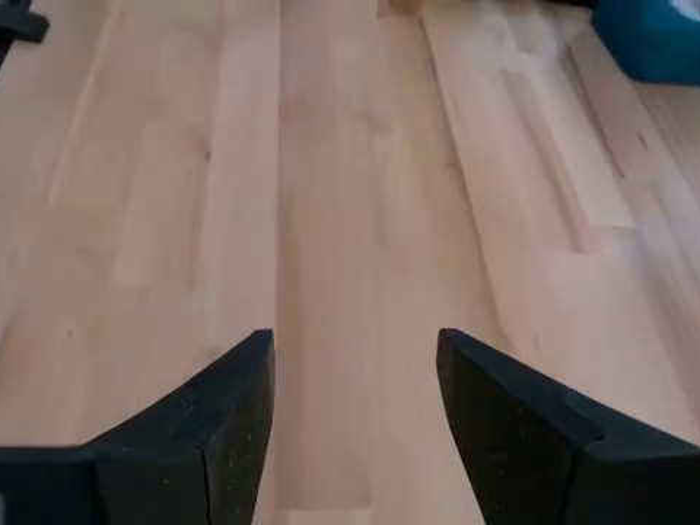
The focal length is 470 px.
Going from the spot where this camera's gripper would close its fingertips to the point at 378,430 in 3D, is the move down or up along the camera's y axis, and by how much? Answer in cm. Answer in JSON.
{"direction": "down", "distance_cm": 6.8}

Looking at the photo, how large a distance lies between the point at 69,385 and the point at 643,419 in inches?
12.46

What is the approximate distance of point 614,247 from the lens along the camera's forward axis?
14.02 inches

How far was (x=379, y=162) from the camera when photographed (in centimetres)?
34.6

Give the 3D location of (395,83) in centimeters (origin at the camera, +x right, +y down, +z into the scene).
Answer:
(3.8, -14.9, 39.8)

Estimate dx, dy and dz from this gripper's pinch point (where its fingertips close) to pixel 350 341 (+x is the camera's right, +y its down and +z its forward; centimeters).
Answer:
(-0.3, 2.6, 15.8)

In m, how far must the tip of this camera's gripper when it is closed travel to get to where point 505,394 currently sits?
0.039

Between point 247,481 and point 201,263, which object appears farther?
point 201,263

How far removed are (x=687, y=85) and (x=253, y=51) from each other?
1.427 feet

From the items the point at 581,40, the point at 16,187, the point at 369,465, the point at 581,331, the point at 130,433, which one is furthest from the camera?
the point at 581,40

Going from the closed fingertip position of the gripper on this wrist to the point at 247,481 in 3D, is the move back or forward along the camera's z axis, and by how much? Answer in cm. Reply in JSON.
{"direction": "back", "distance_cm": 3.3}

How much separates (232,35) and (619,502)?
413 mm

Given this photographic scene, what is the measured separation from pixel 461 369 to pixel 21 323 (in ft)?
0.762

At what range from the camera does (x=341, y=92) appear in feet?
1.238

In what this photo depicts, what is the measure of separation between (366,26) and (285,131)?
0.537ft

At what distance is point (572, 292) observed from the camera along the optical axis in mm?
324

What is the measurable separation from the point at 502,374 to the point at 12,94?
0.361m

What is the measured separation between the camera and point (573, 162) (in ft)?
1.298

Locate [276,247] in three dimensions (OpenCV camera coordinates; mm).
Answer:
(-45, -9, 288)

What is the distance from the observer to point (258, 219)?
0.295m

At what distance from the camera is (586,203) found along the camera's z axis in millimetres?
374

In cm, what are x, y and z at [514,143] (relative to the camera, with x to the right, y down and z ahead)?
(13.2, -9.6, 39.2)

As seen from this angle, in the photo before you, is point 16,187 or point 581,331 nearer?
point 16,187

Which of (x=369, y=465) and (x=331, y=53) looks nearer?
(x=369, y=465)

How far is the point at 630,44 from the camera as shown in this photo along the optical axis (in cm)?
47.5

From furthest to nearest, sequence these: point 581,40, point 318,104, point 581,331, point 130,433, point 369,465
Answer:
1. point 581,40
2. point 318,104
3. point 581,331
4. point 369,465
5. point 130,433

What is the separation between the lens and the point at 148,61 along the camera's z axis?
34.6 cm
